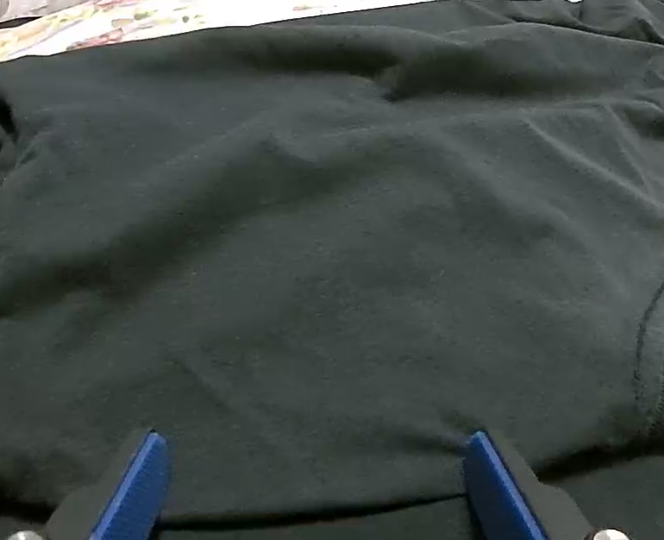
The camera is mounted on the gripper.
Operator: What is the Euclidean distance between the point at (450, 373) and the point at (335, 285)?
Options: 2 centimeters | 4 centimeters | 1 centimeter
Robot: 4 centimeters
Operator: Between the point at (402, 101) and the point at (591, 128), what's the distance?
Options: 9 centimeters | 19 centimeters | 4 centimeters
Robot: 9 centimeters
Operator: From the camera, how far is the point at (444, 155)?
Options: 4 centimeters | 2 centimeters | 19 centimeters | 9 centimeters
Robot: 19 centimeters
